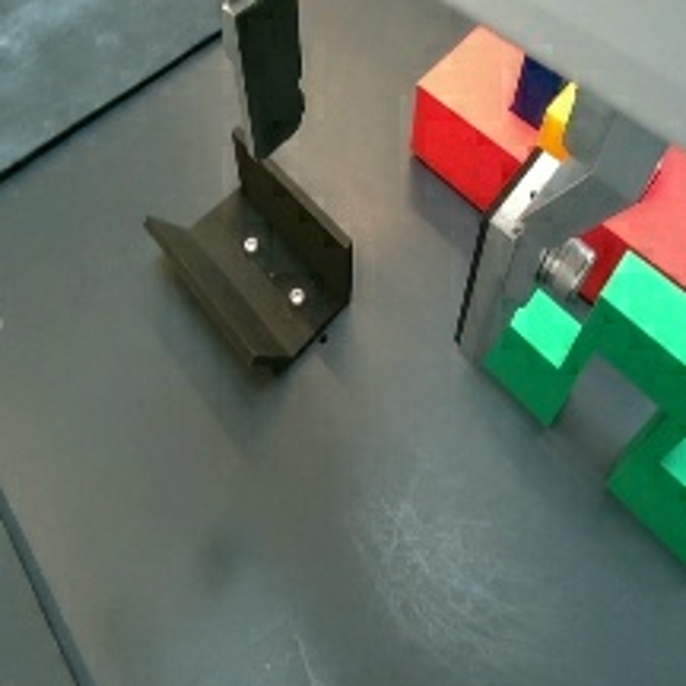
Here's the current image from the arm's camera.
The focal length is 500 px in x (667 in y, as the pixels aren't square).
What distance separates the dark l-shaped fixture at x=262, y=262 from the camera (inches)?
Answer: Around 14.3 inches.
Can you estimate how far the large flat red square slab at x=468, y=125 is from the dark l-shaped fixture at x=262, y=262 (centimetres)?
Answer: Around 16.9 centimetres.
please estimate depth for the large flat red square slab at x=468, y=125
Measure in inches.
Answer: Around 14.1 inches.
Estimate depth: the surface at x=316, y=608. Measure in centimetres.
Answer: Around 27.5 centimetres.
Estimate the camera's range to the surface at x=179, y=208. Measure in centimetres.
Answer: Around 39.5 centimetres.
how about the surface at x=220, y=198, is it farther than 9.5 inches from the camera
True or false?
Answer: True.
